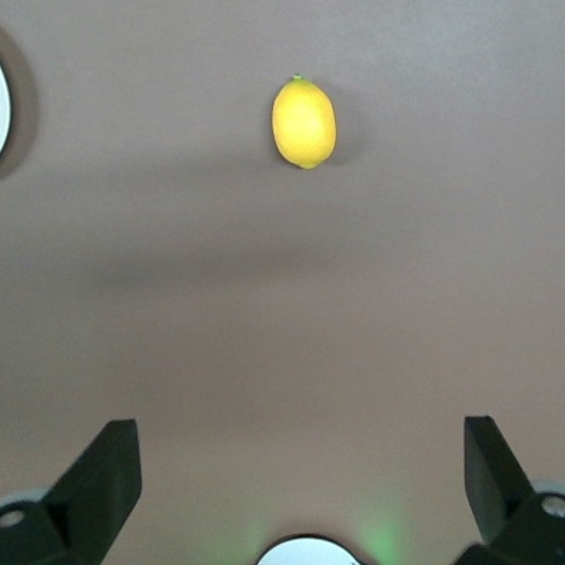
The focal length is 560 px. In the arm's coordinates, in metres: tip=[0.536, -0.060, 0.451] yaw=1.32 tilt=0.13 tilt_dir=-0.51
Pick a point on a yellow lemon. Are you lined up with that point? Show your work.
Yellow lemon: pixel (302, 107)
Spot straight below the gripper: (338, 180)
Error right in the image ~ -0.032 m
Error up in the image ~ 0.080 m
Image right, in the arm's axes = (cos(yaw), sin(yaw)) = (cos(1.32), sin(1.32)) = (0.248, 0.969)
Image up, in the arm's axes = (-sin(yaw), cos(yaw)) = (-0.969, 0.248)
Move = error right * image right + error up * image up = -0.032 * (0.248, 0.969) + 0.080 * (-0.969, 0.248) = (-0.085, -0.011) m
Target = tip + move = (0.536, -0.060) + (-0.085, -0.011) = (0.451, -0.071) m
Distance to move = sqrt((-0.085)**2 + (-0.011)**2) = 0.086 m
Lined up (within 0.02 m)? 0.086 >= 0.02, so no
